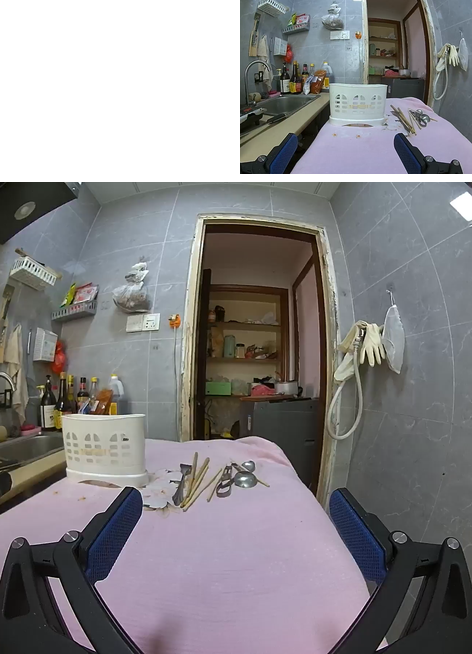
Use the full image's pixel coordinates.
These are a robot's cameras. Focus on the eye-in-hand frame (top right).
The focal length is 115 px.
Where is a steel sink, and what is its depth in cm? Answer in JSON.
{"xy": [288, 104], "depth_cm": 78.3}
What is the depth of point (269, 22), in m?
0.62
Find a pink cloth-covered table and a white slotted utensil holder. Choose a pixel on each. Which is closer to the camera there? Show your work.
Pink cloth-covered table: at (362, 162), depth ~ 19.7 cm
White slotted utensil holder: at (357, 104), depth ~ 33.7 cm
Compare the depths: 19.7 < 33.7
Answer: pink cloth-covered table
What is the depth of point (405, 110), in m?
0.49
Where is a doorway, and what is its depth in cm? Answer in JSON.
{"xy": [394, 40], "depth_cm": 195.9}
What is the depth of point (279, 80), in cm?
85.7
